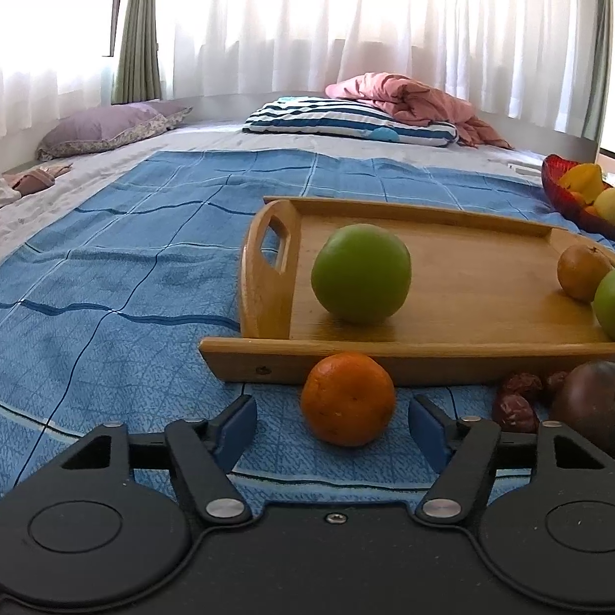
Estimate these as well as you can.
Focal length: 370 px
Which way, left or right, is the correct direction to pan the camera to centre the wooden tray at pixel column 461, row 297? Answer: Right
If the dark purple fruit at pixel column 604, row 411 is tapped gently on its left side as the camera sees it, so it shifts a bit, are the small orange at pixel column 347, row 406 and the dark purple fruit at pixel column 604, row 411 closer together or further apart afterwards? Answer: Further apart
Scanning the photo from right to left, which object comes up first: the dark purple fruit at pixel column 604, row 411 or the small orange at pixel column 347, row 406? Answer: The dark purple fruit
